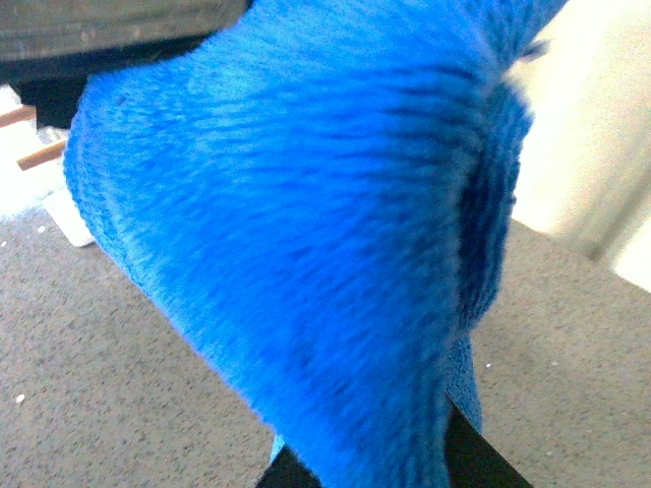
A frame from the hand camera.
Give the depth of the surface at column 565, row 262 relative to the camera. No need to be exact.

Looks like 439 millimetres.

How much distance separates the camera from the surface at column 525, row 351? No need to be exact.

Estimated at 368 millimetres.

So how far away from us is the surface at column 410, row 183 in this picture? No need to be exact.

That's 63 millimetres.

Not the pixel distance, the real one: how far is the surface at column 411, row 118 from the surface at column 565, row 262? No need to be exact.

I get 454 millimetres.

What's the 3D distance the surface at column 142, row 473 to the surface at column 525, row 351? No need to be exact.

That's roughly 338 millimetres.

